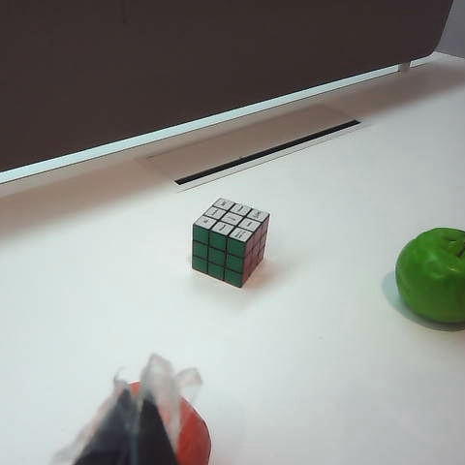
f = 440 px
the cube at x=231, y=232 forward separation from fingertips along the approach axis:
0.296 metres
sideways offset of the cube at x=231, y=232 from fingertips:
right 0.056 metres
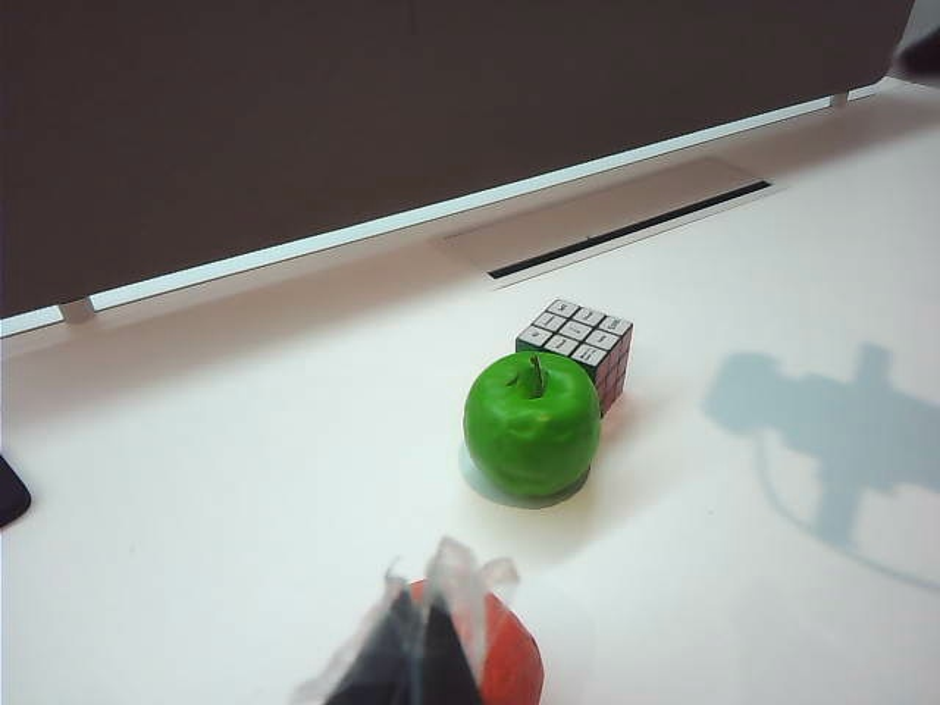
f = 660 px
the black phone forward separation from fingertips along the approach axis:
0.230 metres
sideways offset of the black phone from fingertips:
left 0.262 metres
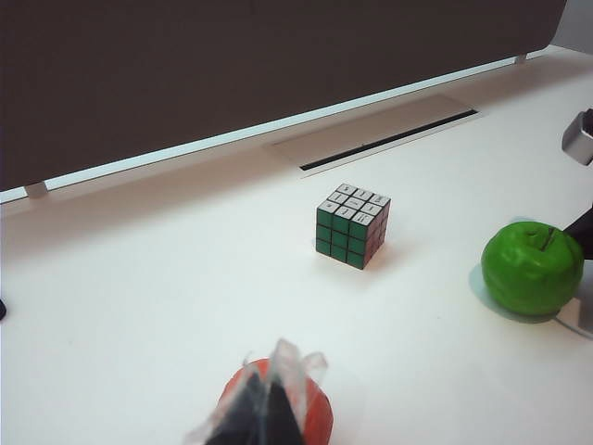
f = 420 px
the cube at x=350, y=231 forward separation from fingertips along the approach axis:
0.293 metres
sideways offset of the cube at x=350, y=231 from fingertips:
right 0.052 metres
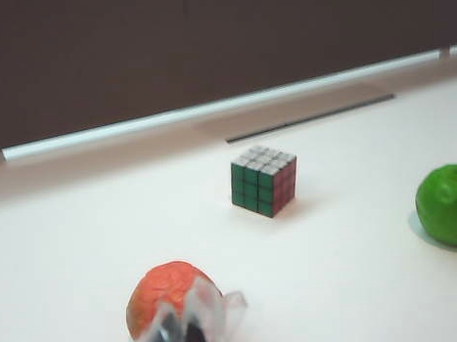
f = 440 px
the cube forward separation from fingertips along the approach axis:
0.356 metres
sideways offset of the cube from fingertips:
right 0.051 metres
